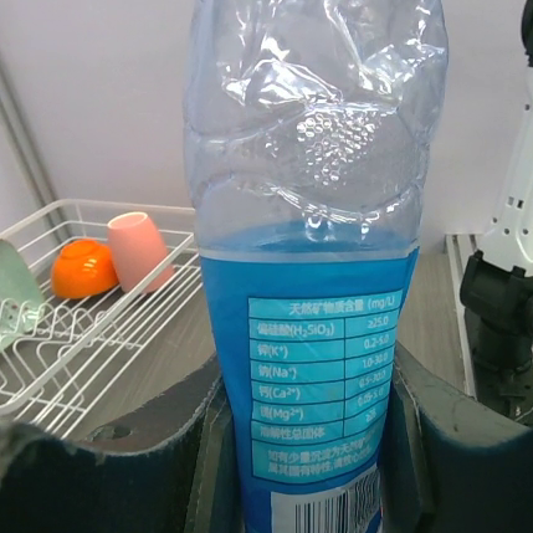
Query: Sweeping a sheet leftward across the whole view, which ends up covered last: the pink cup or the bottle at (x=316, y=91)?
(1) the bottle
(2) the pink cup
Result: 2
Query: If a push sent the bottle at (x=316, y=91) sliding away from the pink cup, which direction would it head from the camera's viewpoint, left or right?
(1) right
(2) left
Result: 1
